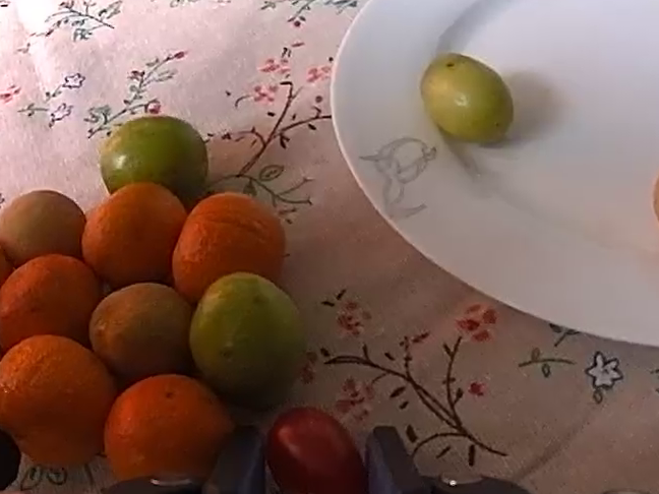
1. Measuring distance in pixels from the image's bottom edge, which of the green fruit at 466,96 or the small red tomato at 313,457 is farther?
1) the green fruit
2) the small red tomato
1)
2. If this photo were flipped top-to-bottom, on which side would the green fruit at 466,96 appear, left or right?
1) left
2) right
2)
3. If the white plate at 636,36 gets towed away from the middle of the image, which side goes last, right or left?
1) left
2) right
1)
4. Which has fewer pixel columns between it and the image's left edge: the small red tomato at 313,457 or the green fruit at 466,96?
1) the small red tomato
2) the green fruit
1)
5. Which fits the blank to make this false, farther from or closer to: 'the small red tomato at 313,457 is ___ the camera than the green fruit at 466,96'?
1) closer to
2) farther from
2)
